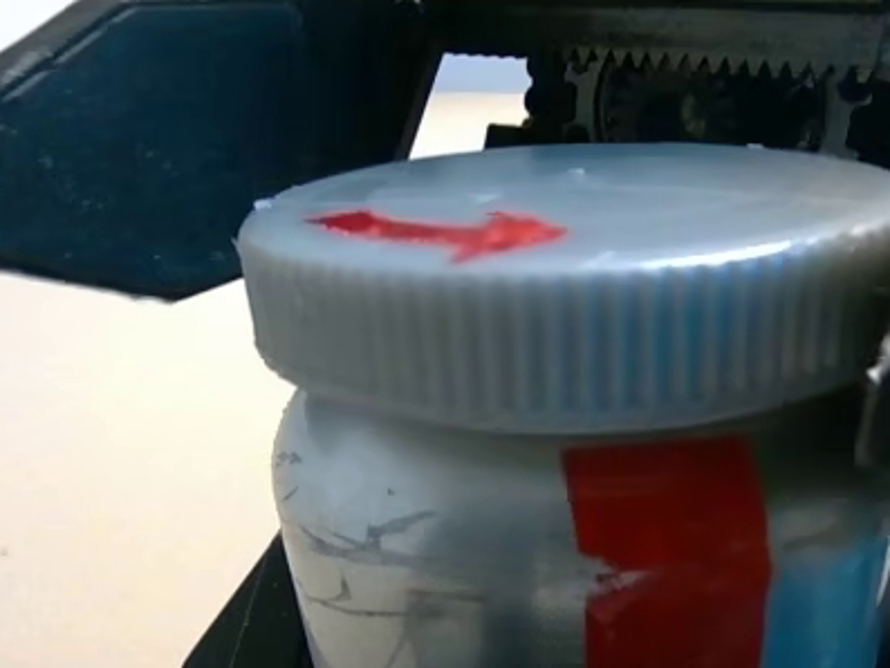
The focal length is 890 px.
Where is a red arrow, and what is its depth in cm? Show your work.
Pixel: (507, 232)
Edges: (357, 236), (561, 236)
Apparent span = 561 - 357 = 204 px
True span ≈ 1.6 cm
Distance = focal length × true span / apparent span = 890 × 1.6 / 204 = 7.0 cm
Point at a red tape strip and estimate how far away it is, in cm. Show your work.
Pixel: (666, 512)
Edges: (585, 652), (760, 641)
Apparent span = √((760 - 585)² + (652 - 641)²) = 175 px
True span ≈ 1.4 cm
Distance = focal length × true span / apparent span = 890 × 1.4 / 175 = 7.1 cm
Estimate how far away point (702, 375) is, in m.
0.06
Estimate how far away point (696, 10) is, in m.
0.12
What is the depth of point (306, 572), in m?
0.08
